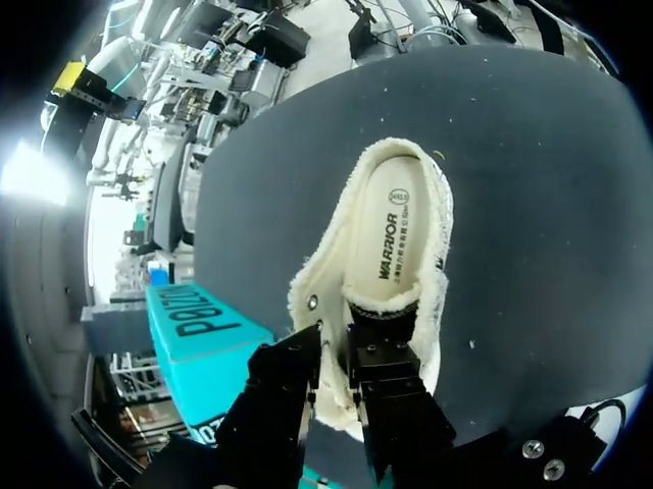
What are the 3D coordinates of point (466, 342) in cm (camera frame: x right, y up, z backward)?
(11.1, -7.7, -14.1)

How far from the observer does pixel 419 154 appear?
0.124m

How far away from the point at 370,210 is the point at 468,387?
0.588 ft

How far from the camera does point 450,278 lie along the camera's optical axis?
0.154 metres

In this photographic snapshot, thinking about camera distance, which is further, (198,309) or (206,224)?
(206,224)

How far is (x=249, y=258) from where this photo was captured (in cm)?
32.6

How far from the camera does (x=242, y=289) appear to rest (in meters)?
0.340

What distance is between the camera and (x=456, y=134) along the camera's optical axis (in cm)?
14.5

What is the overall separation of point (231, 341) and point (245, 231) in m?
0.178

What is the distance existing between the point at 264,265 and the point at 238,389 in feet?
0.610

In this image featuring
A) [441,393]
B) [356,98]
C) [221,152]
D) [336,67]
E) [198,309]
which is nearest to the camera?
[441,393]

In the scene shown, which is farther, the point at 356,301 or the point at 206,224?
the point at 206,224

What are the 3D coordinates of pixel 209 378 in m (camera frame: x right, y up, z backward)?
(-0.150, -0.157, -0.197)

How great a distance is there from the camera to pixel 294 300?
0.386ft

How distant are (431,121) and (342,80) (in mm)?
146

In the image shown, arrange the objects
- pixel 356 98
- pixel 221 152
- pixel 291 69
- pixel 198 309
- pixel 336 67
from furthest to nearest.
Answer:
pixel 291 69 > pixel 336 67 > pixel 221 152 > pixel 198 309 > pixel 356 98

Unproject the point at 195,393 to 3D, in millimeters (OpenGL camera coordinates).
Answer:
(-166, -175, -178)

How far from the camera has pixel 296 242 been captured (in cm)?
25.9

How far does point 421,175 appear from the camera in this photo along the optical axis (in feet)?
0.448

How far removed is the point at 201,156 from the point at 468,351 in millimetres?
1412

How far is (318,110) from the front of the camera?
0.244 meters

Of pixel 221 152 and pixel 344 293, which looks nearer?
pixel 344 293

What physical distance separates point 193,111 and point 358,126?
395.2 centimetres
